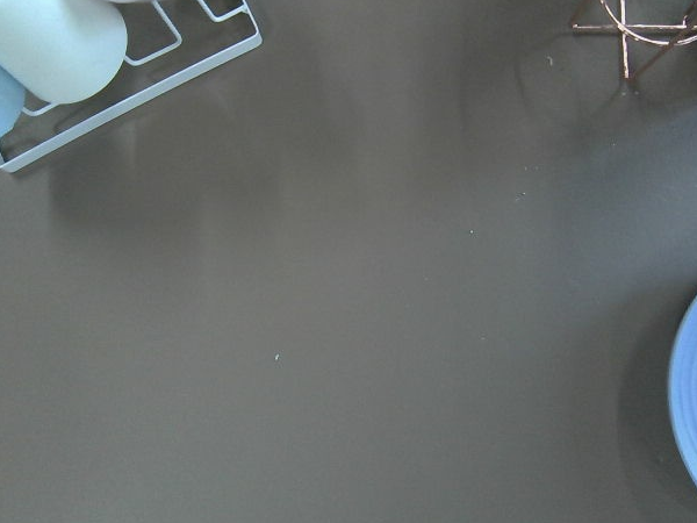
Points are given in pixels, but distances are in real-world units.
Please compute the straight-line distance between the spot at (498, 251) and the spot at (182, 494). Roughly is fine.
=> around 292 mm
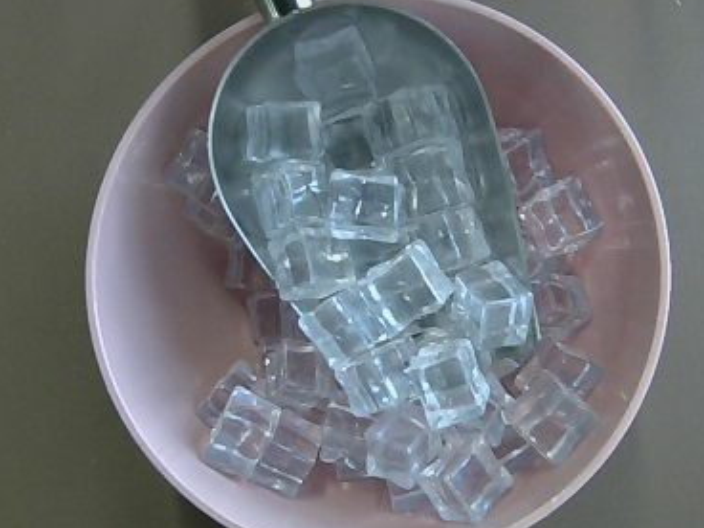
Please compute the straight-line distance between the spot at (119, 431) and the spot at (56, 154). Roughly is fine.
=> around 131 mm
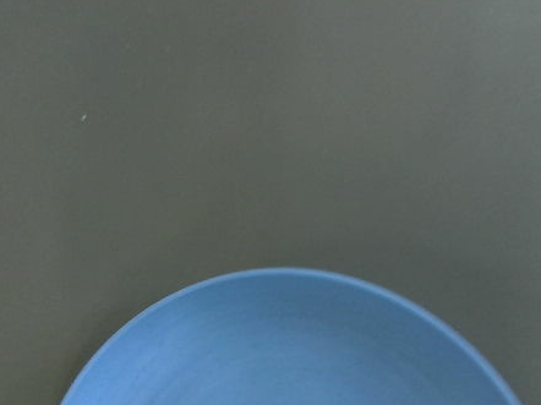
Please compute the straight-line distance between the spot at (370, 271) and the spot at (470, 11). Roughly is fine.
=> around 142 mm
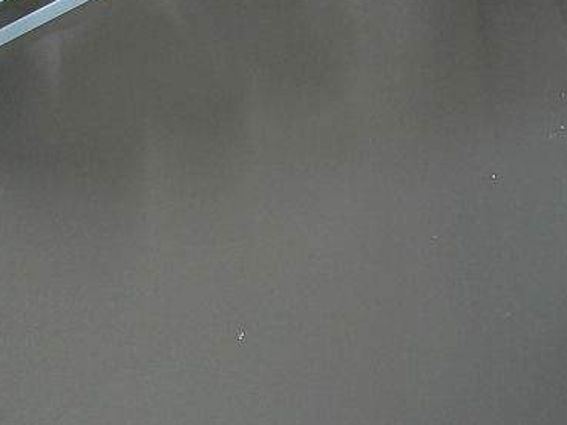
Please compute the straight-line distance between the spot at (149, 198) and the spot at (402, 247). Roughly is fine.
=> around 151 mm
